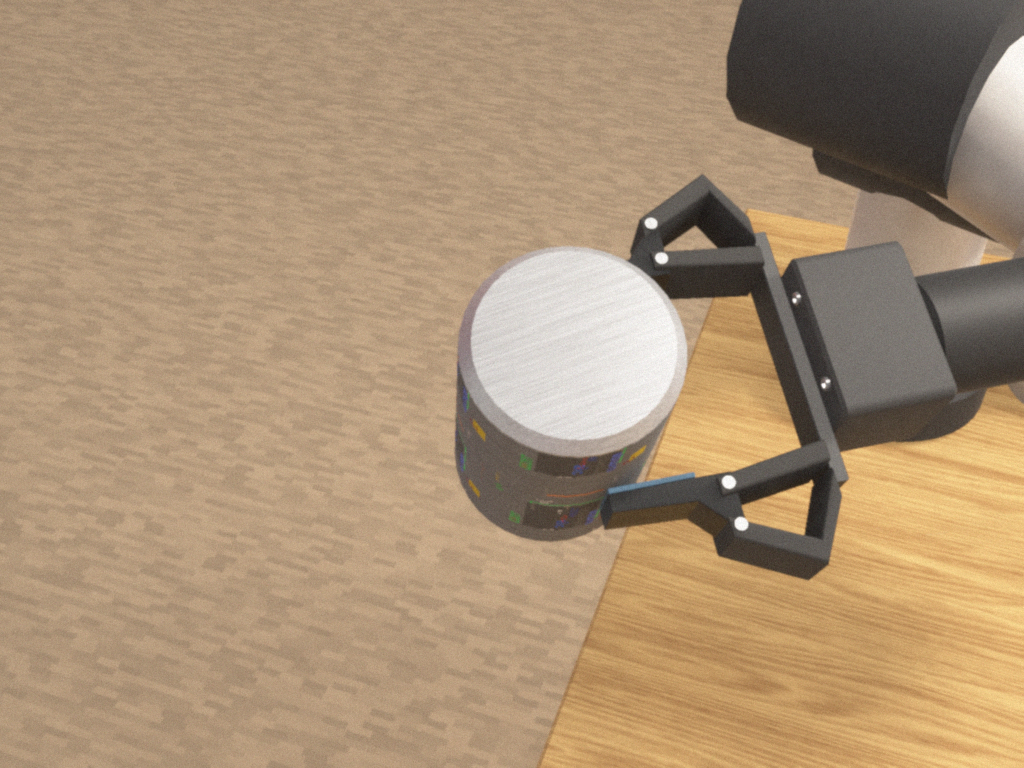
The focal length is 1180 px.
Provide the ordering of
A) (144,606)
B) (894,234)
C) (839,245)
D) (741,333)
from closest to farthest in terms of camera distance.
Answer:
1. (894,234)
2. (741,333)
3. (839,245)
4. (144,606)

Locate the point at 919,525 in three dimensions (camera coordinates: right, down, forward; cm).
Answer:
(22.1, 7.7, 64.0)

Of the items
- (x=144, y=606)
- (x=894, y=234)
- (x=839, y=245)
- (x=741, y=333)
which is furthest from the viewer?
(x=144, y=606)

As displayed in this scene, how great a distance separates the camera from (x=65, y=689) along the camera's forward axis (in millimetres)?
1568

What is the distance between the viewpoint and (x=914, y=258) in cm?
63.3

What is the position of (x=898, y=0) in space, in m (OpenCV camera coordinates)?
(0.152, -0.151, 0.465)

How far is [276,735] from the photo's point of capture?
4.983ft

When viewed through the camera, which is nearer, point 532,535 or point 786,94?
point 532,535

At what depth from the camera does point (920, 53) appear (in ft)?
1.505

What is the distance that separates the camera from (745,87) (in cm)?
51.4

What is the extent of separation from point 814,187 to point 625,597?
2.104 m

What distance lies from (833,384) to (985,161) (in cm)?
12.9

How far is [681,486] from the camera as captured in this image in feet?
1.330

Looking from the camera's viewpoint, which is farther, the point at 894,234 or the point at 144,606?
the point at 144,606

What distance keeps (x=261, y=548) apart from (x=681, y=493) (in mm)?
1435

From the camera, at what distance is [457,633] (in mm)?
1644

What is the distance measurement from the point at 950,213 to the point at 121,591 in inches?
55.07

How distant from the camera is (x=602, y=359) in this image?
374 mm

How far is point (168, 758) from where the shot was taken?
1492mm

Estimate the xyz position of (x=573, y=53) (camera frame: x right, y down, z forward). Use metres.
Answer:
(0.158, -0.848, 3.029)

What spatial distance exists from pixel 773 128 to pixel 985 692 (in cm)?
28.3

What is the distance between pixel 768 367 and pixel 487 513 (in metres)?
0.337

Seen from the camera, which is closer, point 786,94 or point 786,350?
point 786,350
